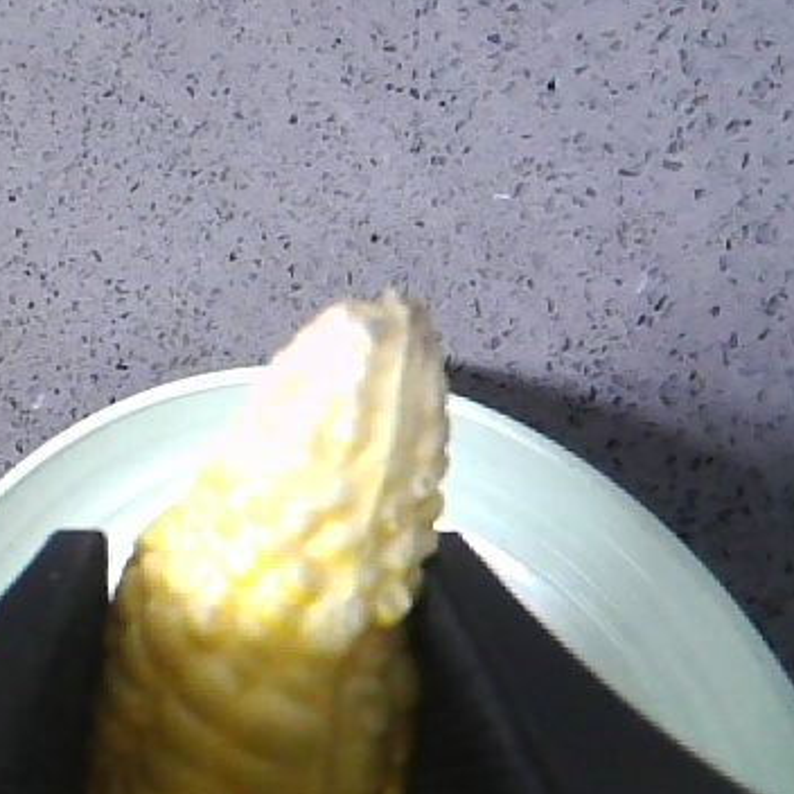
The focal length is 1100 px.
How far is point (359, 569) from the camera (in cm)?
10.3
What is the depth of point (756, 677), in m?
0.163
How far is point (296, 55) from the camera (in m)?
0.263
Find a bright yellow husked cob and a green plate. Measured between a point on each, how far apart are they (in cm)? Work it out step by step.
Bright yellow husked cob: at (258, 686), depth ≈ 10.1 cm
Green plate: at (585, 556), depth ≈ 18.3 cm
Offset across the image ≈ 5.4 cm
Depth offset = 18.3 - 10.1 = 8.2 cm
Distance = sqrt(offset across the image^2 + depth offset^2) = sqrt(5.4^2 + 8.2^2) = 9.8 cm
